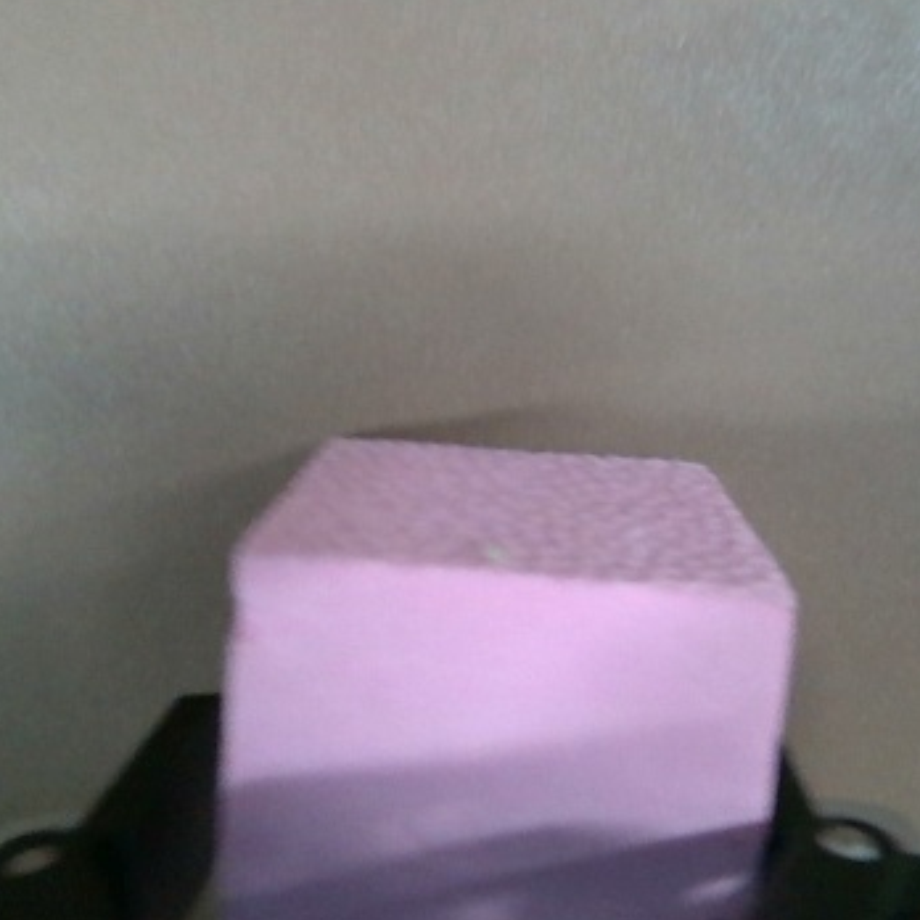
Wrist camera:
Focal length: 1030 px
Q: Is the purple block less than 50 mm from where the fingers end? Return a boolean.
A: False
